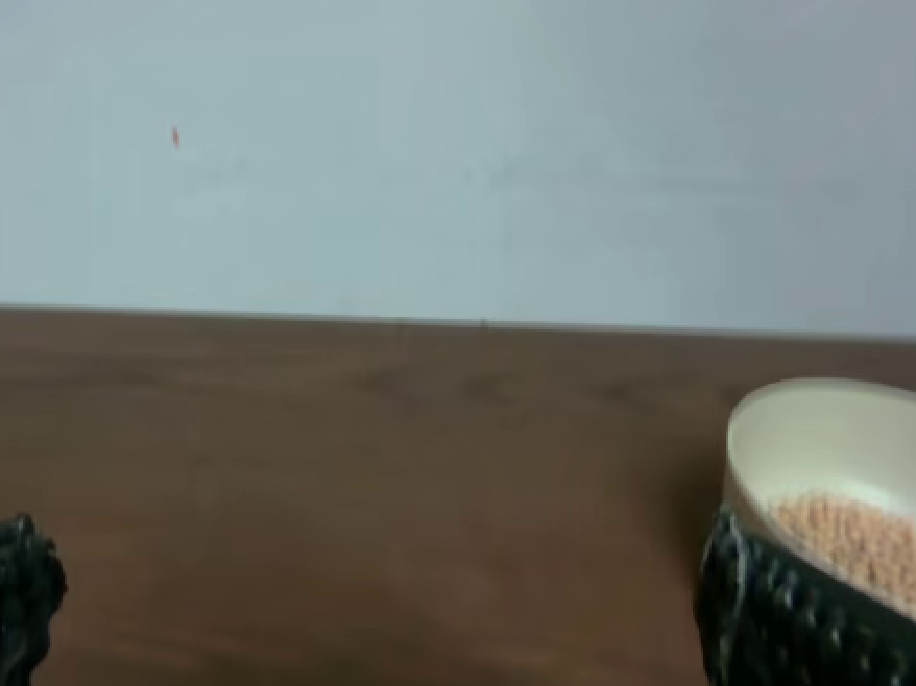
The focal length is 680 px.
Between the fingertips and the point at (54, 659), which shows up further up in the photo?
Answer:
the fingertips
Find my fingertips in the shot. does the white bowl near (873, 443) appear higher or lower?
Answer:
higher
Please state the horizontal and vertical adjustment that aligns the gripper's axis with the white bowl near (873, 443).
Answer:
right: 27.5 cm, down: 15.3 cm
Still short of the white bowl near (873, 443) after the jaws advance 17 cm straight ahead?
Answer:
yes
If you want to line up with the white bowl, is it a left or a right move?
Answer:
right
